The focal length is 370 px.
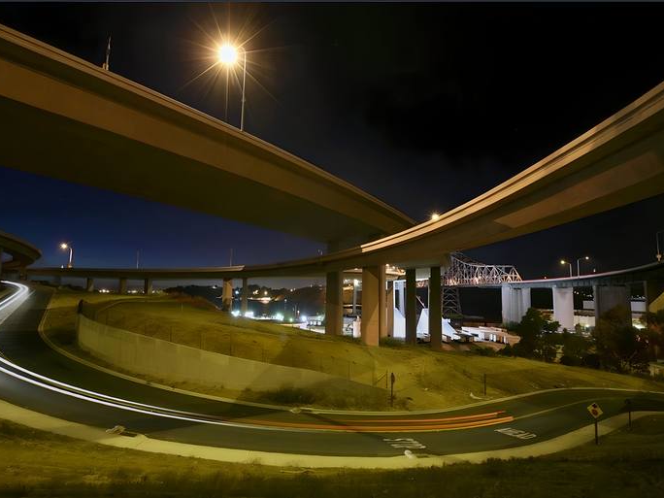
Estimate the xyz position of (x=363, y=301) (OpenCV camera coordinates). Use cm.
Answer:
(321, 545, 3865)

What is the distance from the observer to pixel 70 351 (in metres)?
26.7

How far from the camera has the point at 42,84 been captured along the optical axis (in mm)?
12350

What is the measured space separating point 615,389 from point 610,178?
24367 millimetres

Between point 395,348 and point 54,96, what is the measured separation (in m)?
34.1

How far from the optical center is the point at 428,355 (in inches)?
1325

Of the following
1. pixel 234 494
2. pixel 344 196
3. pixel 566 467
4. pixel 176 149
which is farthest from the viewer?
pixel 344 196

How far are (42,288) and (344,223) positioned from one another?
6473 cm

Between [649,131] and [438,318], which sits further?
[438,318]

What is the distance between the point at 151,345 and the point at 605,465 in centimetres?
2280

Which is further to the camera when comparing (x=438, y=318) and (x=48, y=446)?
(x=438, y=318)

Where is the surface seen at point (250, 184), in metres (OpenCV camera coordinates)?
(-4.72, -3.71, 21.14)

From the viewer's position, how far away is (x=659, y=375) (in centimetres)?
3737

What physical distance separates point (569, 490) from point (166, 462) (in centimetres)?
1048

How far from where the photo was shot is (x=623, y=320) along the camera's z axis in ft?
148

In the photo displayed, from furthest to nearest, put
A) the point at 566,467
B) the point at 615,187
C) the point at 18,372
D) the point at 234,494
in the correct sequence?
1. the point at 18,372
2. the point at 615,187
3. the point at 566,467
4. the point at 234,494

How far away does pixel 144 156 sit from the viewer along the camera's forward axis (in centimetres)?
1669

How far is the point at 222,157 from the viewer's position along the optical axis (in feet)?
60.1

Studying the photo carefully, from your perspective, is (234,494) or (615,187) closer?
(234,494)

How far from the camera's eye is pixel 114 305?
4177cm

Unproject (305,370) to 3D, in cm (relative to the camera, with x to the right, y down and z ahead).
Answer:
(-161, 714, 2170)

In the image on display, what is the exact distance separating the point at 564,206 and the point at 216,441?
1646cm

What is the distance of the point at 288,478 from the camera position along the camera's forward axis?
972cm
